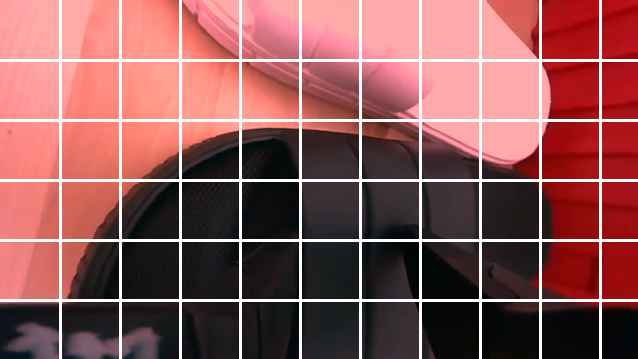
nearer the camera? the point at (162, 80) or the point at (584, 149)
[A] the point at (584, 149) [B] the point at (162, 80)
[B]
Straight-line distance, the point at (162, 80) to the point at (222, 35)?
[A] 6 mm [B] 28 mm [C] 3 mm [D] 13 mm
[B]
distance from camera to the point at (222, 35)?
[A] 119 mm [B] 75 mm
[A]
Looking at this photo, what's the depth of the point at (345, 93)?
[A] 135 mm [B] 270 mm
[A]
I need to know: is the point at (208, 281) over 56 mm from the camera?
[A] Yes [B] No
[A]
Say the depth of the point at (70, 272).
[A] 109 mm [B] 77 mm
[A]
